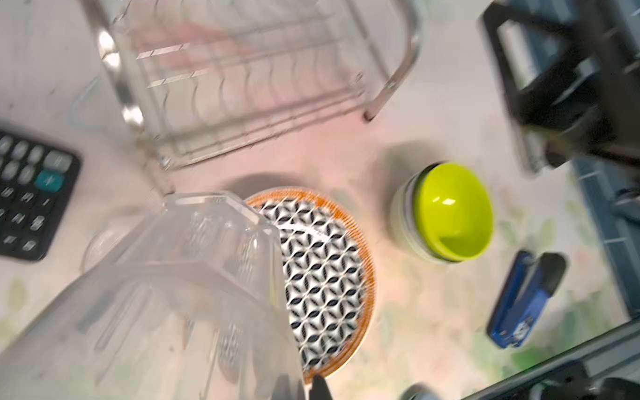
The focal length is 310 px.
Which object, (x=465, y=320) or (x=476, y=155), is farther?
(x=476, y=155)

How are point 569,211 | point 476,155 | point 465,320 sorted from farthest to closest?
point 569,211 → point 476,155 → point 465,320

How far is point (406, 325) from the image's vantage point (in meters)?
0.437

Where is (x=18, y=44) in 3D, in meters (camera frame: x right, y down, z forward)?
(-0.362, -0.175, 0.358)

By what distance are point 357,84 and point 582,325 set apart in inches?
20.47

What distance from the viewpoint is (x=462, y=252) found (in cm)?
39.7

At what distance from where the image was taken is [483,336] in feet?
1.557

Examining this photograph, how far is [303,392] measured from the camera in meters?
0.091

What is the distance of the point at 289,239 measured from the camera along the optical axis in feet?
1.252

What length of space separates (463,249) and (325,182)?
19.4 centimetres

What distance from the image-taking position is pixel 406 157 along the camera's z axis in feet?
1.663

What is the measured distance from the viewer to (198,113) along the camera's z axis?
408 mm

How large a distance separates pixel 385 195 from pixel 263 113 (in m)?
0.210

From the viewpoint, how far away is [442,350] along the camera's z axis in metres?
0.446

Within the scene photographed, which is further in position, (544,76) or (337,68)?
(337,68)

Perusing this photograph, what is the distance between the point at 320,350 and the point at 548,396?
1.084ft

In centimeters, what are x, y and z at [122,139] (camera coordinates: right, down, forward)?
(-24.2, -6.9, 37.0)
